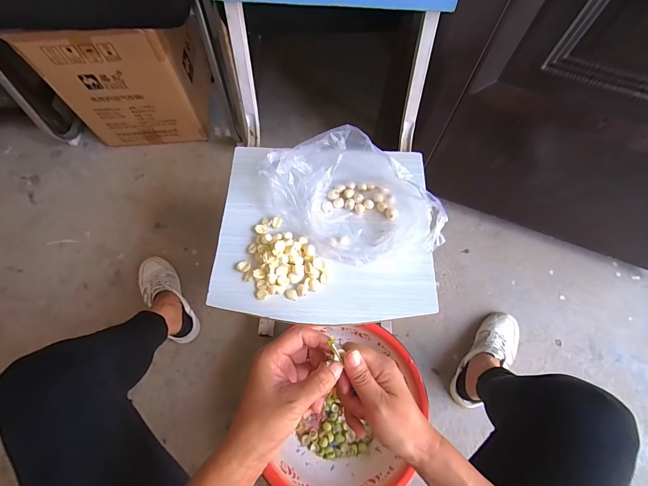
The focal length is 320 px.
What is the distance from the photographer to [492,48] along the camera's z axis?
20.01 inches

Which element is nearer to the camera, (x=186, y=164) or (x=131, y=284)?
(x=131, y=284)

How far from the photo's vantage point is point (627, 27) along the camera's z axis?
42.8 cm

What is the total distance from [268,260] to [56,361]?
0.274 meters

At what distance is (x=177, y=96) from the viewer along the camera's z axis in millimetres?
845

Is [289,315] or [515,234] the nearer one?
[289,315]

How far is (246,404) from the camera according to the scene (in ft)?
0.894

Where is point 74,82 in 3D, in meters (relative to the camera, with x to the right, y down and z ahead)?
(-0.603, -0.389, 0.776)

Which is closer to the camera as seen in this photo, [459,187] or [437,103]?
[437,103]

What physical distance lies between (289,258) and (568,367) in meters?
0.731

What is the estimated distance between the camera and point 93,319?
81.4 centimetres

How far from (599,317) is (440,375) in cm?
41.9

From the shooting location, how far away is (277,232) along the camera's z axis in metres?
0.489

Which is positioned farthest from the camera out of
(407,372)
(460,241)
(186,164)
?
(186,164)

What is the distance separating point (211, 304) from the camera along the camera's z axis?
459 mm

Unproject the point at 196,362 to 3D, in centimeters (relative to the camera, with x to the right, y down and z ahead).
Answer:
(-30.5, 28.6, 76.6)

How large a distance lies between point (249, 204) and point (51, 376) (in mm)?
327

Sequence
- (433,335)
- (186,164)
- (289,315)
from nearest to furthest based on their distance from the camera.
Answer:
(289,315), (433,335), (186,164)

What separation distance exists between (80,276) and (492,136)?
1051 mm

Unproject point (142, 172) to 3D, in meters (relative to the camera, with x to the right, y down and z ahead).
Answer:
(-0.549, -0.213, 0.971)

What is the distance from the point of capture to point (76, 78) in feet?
2.511

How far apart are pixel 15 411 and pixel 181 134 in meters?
0.800

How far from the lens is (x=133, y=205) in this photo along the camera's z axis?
0.927 m
